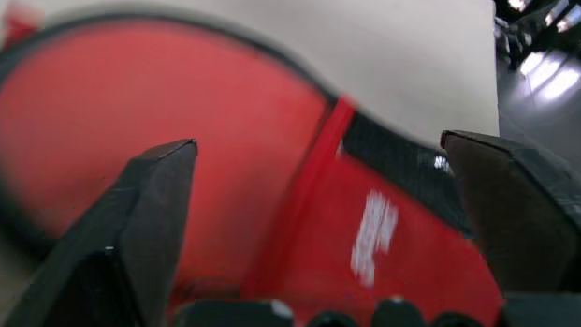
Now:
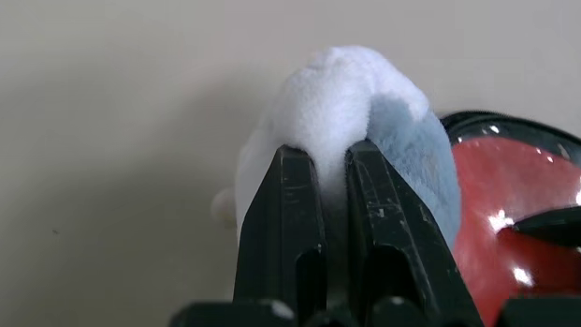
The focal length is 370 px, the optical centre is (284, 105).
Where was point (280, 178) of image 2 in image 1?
on the gripper
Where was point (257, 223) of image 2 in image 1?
on the gripper
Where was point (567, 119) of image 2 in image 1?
[376, 96]
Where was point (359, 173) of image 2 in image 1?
on the gripper
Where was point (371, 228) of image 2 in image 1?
on the gripper
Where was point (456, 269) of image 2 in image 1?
on the gripper
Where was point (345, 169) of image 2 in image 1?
on the gripper
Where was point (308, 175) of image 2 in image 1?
on the gripper
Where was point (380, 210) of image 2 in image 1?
on the gripper
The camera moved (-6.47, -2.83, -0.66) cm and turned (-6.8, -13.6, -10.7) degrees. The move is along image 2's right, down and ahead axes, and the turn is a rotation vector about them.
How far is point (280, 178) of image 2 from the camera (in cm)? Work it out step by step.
Match in image 1: it moves with the camera, so can't triangulate
Estimated depth ≈ 7.3 cm
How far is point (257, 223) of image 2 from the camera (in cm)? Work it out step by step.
Match in image 1: it moves with the camera, so can't triangulate
Estimated depth ≈ 6.5 cm
